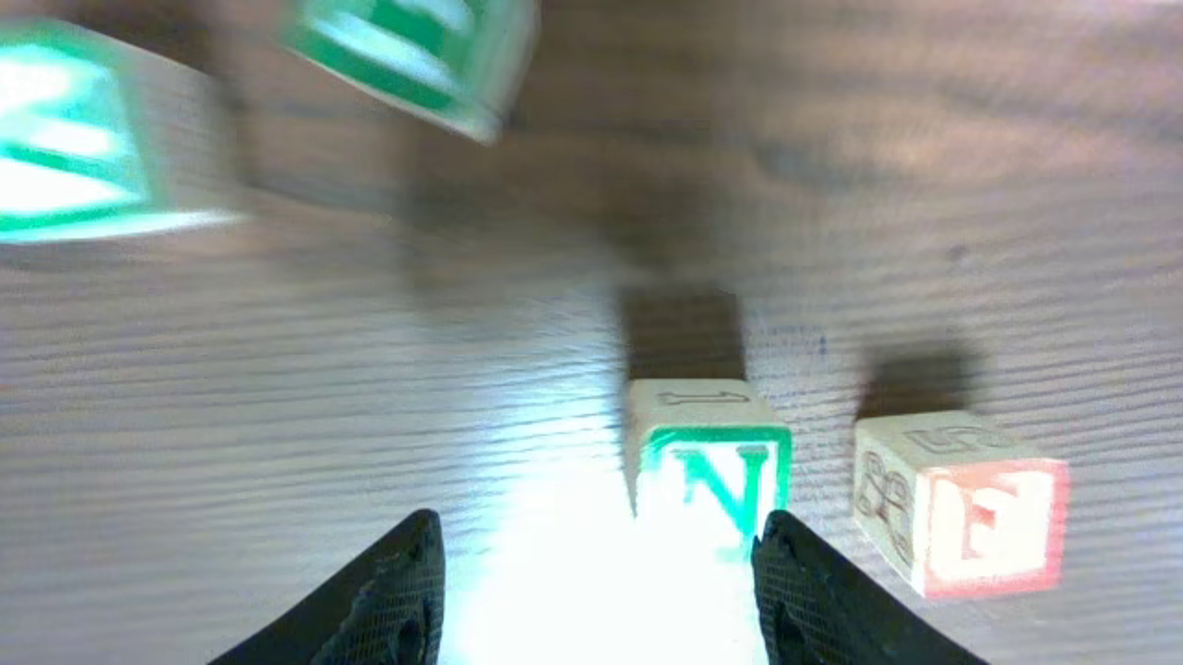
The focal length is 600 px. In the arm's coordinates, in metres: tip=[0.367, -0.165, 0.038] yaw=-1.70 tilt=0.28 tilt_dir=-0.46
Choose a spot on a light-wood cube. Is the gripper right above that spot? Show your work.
Light-wood cube: at (708, 449)
Where the gripper would land: (572, 433)
Error right in the picture ≈ 0.025 m
Error up in the picture ≈ 0.008 m (measured parallel to the ground, though from here the point appears below the landing spot)
Picture right, in the arm's axes = (cos(yaw), sin(yaw)) = (cos(-1.70), sin(-1.70)) = (-0.129, -0.992)
Picture up, in the arm's axes = (-sin(yaw), cos(yaw)) = (0.992, -0.129)
Move = error right * picture right + error up * picture up = 0.025 * (-0.129, -0.992) + 0.008 * (0.992, -0.129) = (0.005, -0.026) m
New position = tip + move = (0.367, -0.165) + (0.005, -0.026) = (0.372, -0.191) m
Distance to move = sqrt(0.005^2 + (-0.026)^2) = 0.026 m
Lined up (within 0.02 m)? 0.026 >= 0.02, so no
